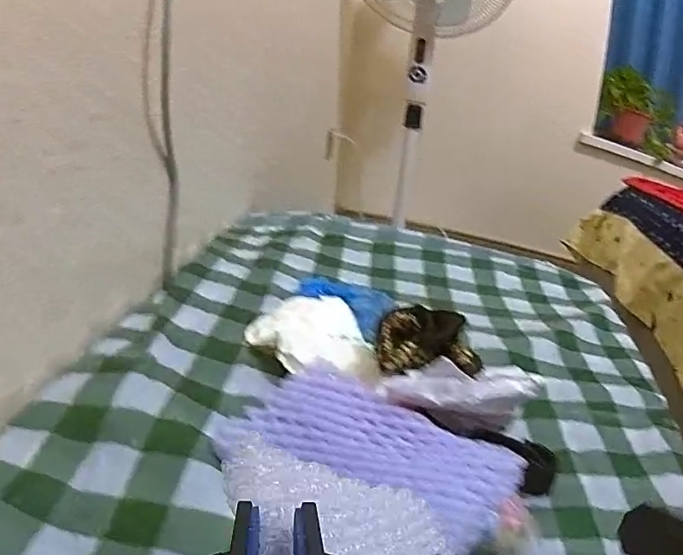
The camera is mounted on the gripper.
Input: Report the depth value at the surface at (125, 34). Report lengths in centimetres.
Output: 34 centimetres
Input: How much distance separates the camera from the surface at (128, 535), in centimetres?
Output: 20 centimetres
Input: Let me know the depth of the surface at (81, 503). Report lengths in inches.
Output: 8 inches
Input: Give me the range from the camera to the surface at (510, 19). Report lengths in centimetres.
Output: 144 centimetres
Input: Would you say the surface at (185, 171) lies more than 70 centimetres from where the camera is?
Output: no
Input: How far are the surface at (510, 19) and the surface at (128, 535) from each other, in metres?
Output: 1.66 metres
